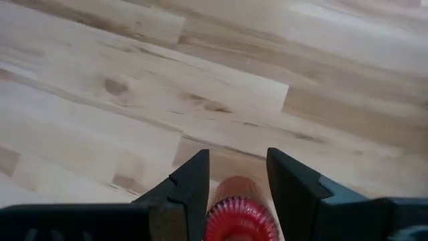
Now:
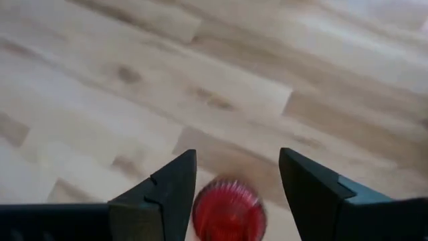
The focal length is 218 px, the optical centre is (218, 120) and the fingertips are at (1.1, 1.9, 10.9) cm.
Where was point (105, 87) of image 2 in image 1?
[93, 101]
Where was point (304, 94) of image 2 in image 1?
[302, 89]
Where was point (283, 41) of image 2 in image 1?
[276, 35]
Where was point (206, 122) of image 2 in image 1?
[203, 128]
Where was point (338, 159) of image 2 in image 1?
[341, 152]
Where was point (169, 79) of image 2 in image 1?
[158, 87]
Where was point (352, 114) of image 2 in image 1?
[353, 105]
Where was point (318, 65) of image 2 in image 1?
[315, 56]
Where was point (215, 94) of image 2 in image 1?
[209, 98]
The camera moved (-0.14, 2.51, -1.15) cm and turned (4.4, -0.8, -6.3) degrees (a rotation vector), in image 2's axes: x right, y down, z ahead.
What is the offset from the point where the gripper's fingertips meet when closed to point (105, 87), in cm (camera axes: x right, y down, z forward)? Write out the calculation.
In image 1: (93, 101)
Lens distortion: small
With the camera's turn undone = (93, 101) rotated by (-4.4, 0.8, 6.3) degrees = (100, 105)
Parallax in y = 105 − 87 = 18 px
Pixels from centre = 105 − 120 = -15 px
Depth = (focal length × move down − pixels from centre × move ahead) ÷ parallax = (218 × 2.51 − (-15) × (-1.15)) ÷ 18 = (547.18 − 17.25) ÷ 18 = 529.93 ÷ 18 = 29.4 cm
Right of the camera = (x − centre x) × depth ÷ focal length = (105 − 218) × 29.4 ÷ 218 = -15.2 cm
Down from the camera = (y − centre y) × depth ÷ focal length = (87 − 120) × 29.4 ÷ 218 = -4.5 cm
Offset = (right, down, depth) − fingertips = (-15.2, -4.5, 29.4) − (1.1, 1.9, 10.9) = (-16.3, -6.4, 18.5) cm
Between the fingers? no
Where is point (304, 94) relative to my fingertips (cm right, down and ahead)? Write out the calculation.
In image 1: (302, 89)
Lens distortion: small
With the camera's turn undone = (302, 89) rotated by (-4.4, 0.8, 6.3) degrees = (307, 115)
Parallax in y = 115 − 94 = 21 px
Pixels from centre = 115 − 120 = -5 px
Depth = (focal length × move down − pixels from centre × move ahead) ÷ parallax = (218 × 2.51 − (-5) × (-1.15)) ÷ 21 = (547.18 − 5.75) ÷ 21 = 541.43 ÷ 21 = 25.8 cm
Right of the camera = (x − centre x) × depth ÷ focal length = (304 − 218) × 25.8 ÷ 218 = 10.2 cm
Down from the camera = (y − centre y) × depth ÷ focal length = (94 − 120) × 25.8 ÷ 218 = -3.1 cm
Offset = (right, down, depth) − fingertips = (10.2, -3.1, 25.8) − (1.1, 1.9, 10.9) = (9.1, -5.0, 14.9) cm
Between the fingers? no
